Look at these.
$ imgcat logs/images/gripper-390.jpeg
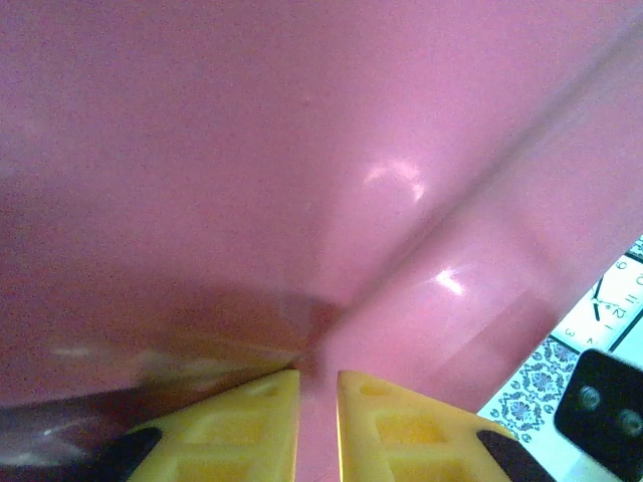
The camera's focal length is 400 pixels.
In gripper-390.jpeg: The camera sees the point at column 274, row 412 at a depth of 2.7 inches.
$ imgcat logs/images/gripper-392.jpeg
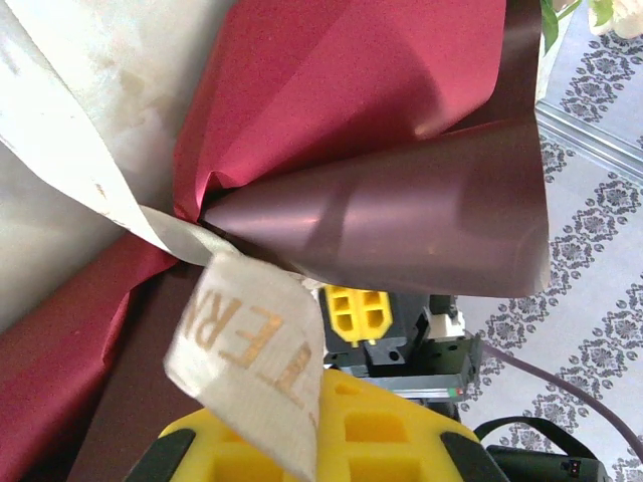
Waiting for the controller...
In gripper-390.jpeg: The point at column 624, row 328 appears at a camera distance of 19.9 inches.
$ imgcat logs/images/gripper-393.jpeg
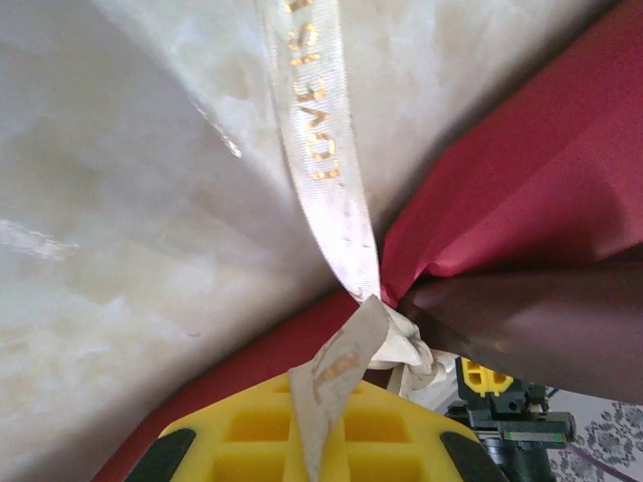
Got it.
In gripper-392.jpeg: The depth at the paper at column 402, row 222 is 4.6 inches.
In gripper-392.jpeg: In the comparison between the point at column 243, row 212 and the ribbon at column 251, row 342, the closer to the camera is the ribbon at column 251, row 342.
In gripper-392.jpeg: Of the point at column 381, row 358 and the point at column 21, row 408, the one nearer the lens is the point at column 21, row 408.
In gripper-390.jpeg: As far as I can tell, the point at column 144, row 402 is 2.7 inches from the camera.
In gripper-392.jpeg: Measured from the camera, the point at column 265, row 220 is 5.4 inches away.
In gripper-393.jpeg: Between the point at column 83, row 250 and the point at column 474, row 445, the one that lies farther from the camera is the point at column 83, row 250.
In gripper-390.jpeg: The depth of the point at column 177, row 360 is 2.6 inches.
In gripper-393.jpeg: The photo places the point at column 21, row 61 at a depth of 3.3 inches.
